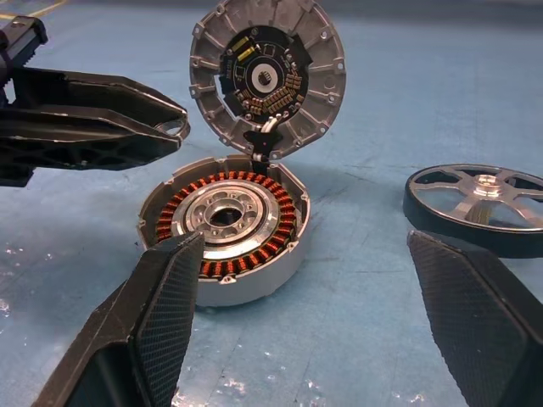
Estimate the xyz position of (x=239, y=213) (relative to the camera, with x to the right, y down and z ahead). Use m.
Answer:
(-0.017, 0.005, 0.188)

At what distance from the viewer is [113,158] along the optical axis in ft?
0.471

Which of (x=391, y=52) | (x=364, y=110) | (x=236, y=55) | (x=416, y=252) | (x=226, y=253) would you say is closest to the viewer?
(x=416, y=252)

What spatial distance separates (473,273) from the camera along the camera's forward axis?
0.072 m

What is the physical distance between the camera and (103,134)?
135 mm

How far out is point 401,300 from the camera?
171 mm

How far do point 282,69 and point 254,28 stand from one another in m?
0.026

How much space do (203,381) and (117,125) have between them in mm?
118

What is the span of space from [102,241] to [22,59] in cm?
10.9

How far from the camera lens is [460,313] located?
7.7 centimetres

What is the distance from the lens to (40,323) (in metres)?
0.176

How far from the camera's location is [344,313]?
6.62 inches

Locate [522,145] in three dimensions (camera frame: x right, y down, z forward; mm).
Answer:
(191, -45, 251)

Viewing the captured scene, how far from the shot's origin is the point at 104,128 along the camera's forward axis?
0.137m

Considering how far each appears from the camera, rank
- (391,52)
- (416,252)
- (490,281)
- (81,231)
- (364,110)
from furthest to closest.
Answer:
1. (391,52)
2. (364,110)
3. (81,231)
4. (416,252)
5. (490,281)

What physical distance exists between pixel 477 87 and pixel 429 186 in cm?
18.5

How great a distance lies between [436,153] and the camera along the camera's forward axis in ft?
0.826

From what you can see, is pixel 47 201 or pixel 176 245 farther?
pixel 47 201

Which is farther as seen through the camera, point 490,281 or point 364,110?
point 364,110

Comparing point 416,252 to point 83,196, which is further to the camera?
point 83,196

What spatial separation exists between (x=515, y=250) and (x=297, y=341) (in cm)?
11.1

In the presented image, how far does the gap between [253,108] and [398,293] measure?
5.17 inches

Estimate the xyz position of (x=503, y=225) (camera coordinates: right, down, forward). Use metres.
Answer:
(0.116, 0.010, 0.165)
